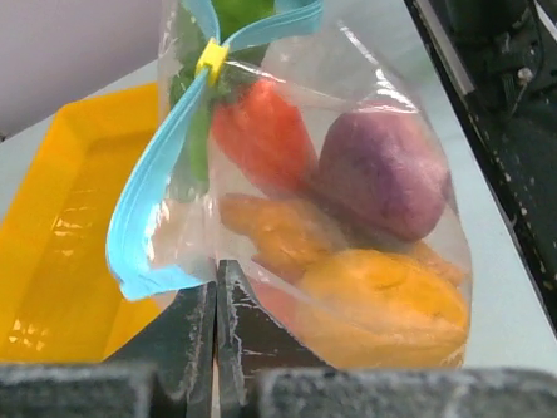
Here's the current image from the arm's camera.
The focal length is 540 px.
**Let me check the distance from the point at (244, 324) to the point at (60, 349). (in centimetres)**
approx. 51.3 centimetres

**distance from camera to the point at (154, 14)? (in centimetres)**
approx. 79.1 centimetres

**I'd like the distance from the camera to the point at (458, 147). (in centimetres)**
approx. 47.1 centimetres

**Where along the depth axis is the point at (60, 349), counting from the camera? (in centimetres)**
approx. 54.3 centimetres

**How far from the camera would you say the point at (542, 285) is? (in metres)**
approx. 0.396 metres

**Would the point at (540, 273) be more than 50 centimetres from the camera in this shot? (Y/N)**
N

